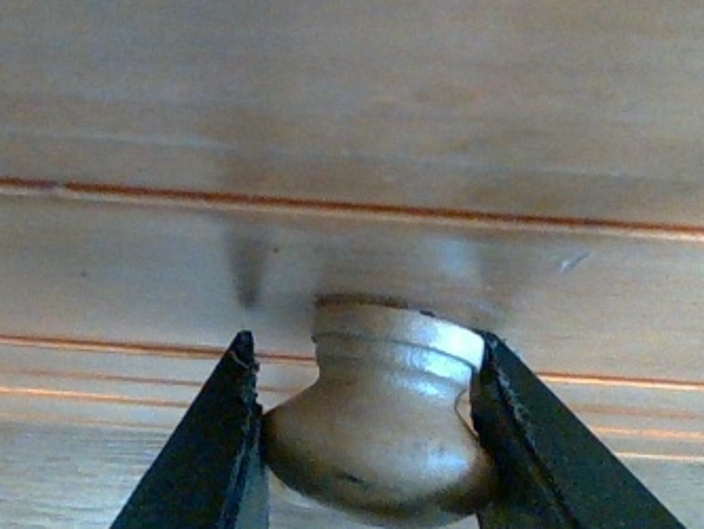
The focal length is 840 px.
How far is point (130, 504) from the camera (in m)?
0.071
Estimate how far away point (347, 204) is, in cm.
6.7
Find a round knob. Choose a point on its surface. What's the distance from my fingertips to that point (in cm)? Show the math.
Where the fingertips would meet: at (344, 358), depth ~ 10.0 cm
Round knob: at (373, 443), depth ~ 8.0 cm
Ahead = object depth - fingertip depth = 8.0 - 10.0 = -2.0 cm
Right of the fingertips ~ 0.1 cm
Down from the fingertips ~ 0.4 cm
Distance = sqrt(ahead**2 + right**2 + down**2) = sqrt((-2.0)**2 + 0.1**2 + 0.4**2) = 2.0 cm
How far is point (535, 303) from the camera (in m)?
0.086
